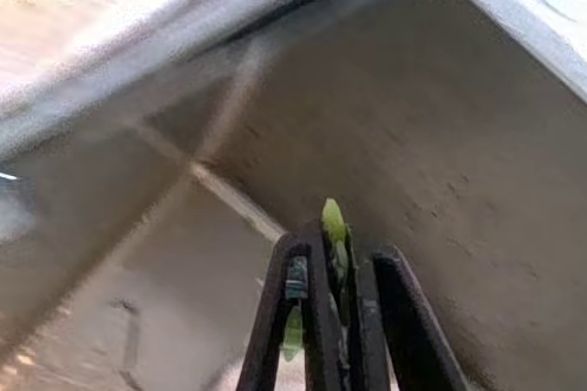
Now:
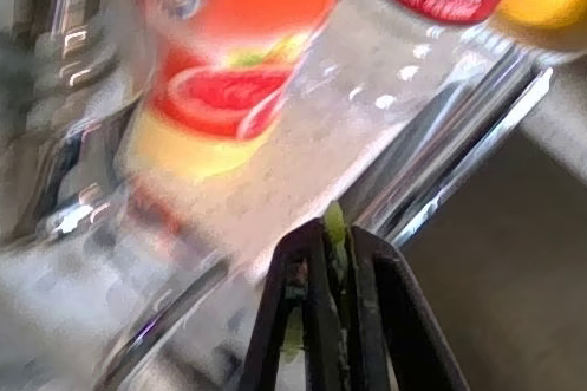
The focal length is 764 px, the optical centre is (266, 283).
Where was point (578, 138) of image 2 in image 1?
out of view
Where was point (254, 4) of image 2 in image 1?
out of view
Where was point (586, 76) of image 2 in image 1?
out of view
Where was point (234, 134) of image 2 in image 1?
out of view
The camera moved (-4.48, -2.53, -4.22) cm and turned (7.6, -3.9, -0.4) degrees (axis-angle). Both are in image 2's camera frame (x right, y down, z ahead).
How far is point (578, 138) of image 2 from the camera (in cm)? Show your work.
In image 1: out of view, so can't triangulate
Depth by eye ~ 37.3 cm
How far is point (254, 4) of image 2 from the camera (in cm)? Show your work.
In image 1: out of view, so can't triangulate
Depth by eye ~ 22.8 cm
